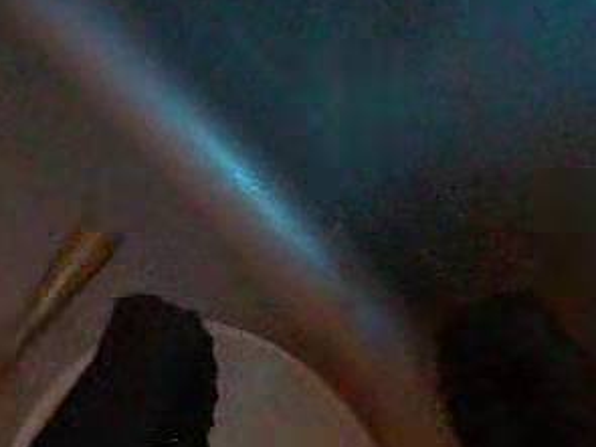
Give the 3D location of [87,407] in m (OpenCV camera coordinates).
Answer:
(-0.020, 0.017, 0.075)

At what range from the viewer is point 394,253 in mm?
325

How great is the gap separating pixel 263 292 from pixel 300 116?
0.07 m

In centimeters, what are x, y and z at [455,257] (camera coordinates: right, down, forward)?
(6.0, 1.3, 30.9)

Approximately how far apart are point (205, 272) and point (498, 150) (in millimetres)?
124

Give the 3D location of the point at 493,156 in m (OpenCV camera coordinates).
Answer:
(0.070, -0.023, 0.289)

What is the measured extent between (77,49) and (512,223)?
0.19 metres

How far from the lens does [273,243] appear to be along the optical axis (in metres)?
0.34

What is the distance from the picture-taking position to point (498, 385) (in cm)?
8.5

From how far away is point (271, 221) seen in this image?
341 millimetres

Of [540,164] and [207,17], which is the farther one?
[207,17]

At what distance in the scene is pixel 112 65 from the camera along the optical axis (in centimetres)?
34.3

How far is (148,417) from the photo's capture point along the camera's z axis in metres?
0.07

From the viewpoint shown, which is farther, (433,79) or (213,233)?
(213,233)

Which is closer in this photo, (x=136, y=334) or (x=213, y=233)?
(x=136, y=334)

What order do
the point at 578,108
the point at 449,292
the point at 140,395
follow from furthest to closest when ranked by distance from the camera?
the point at 449,292, the point at 578,108, the point at 140,395

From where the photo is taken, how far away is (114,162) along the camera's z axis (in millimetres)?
331

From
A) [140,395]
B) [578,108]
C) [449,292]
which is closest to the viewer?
[140,395]

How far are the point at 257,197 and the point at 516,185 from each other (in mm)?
108

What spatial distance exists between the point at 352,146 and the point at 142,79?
0.315 feet

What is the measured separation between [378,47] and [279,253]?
0.312ft

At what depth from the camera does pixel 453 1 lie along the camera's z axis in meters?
0.28

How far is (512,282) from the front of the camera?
297 mm
